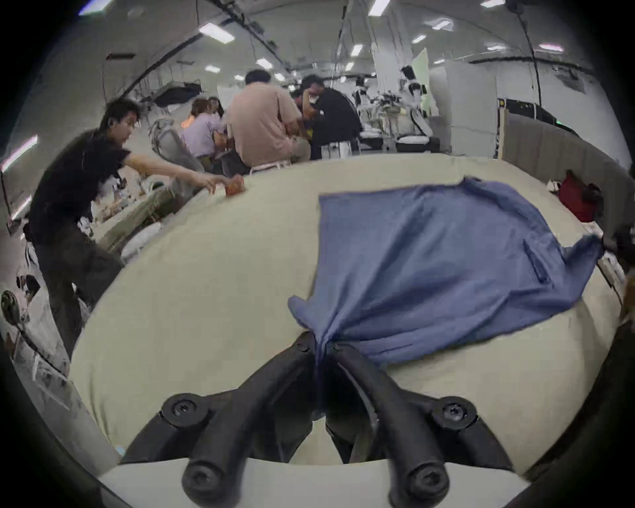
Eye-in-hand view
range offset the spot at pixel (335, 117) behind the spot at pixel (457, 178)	98 cm.
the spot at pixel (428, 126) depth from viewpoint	215 cm.
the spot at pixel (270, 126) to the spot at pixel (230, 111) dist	38 cm.
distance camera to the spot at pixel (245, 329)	22 cm.
